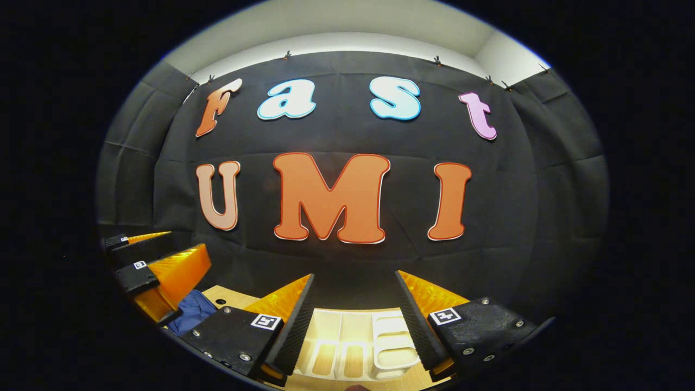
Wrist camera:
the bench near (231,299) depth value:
53.3 centimeters
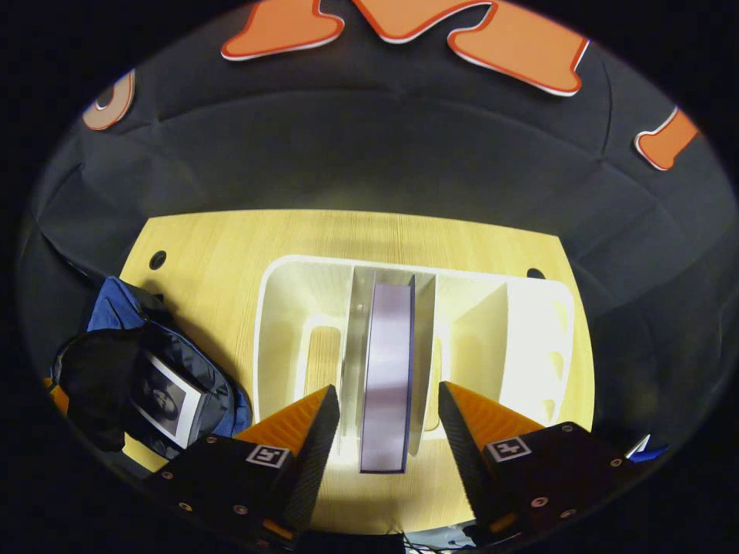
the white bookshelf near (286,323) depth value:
30.5 centimeters
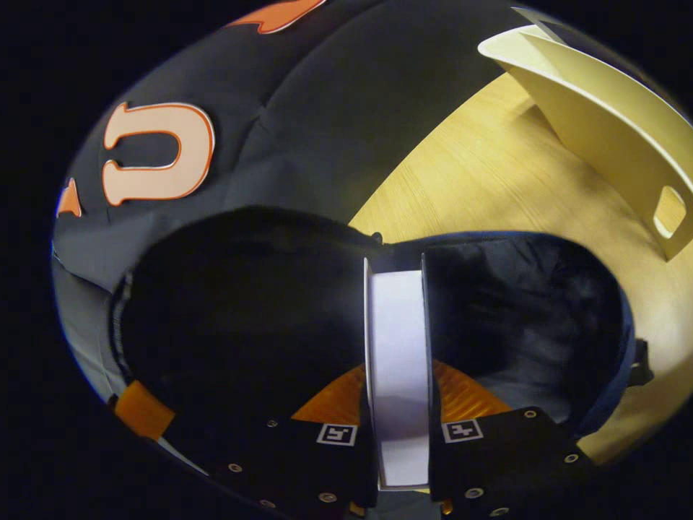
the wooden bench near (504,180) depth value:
25.0 centimeters
